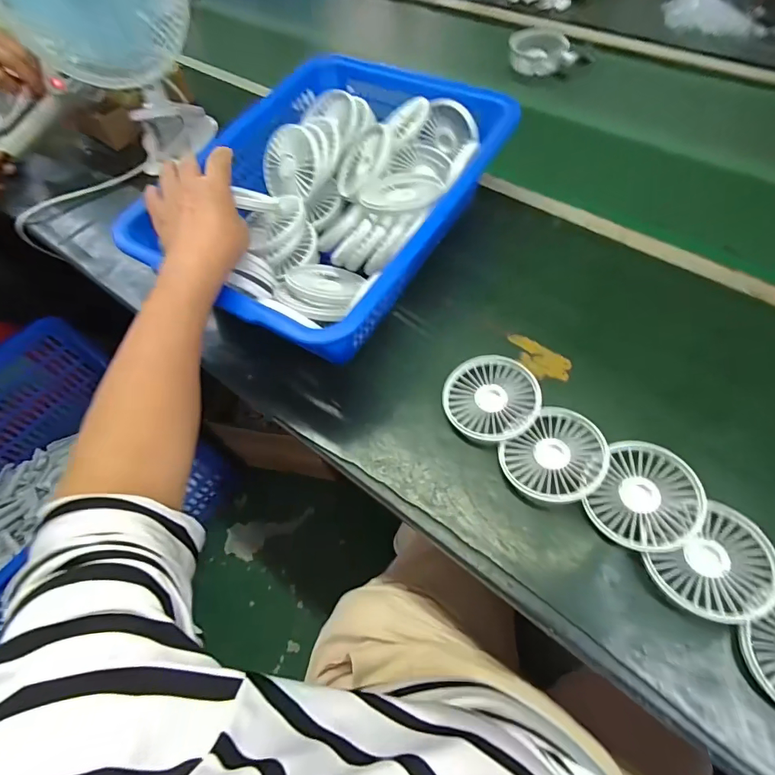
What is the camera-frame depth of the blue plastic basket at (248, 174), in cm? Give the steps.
Edges: (424, 75), (240, 320)
True span parallel to the image plane ≈ 34.5 cm
Apparent span = √((424 - 240)² + (320 - 75)²) = 306 px
Focal length ≈ 430 px
Depth = focal length · true span / apparent span = 430 · 34.5 / 306 = 48.5 cm
